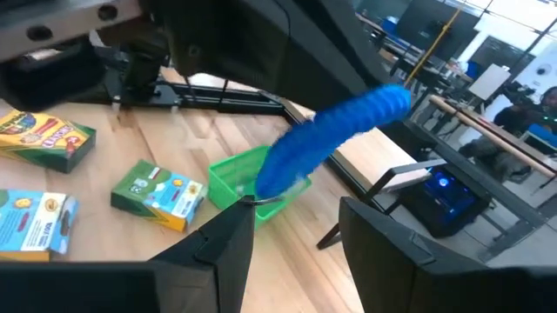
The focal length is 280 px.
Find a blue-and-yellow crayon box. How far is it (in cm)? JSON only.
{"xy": [155, 194], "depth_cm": 36.4}
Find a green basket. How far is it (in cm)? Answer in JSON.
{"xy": [232, 172], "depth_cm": 45.9}
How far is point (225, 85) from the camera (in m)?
0.611
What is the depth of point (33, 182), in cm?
33.5
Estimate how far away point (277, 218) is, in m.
0.465
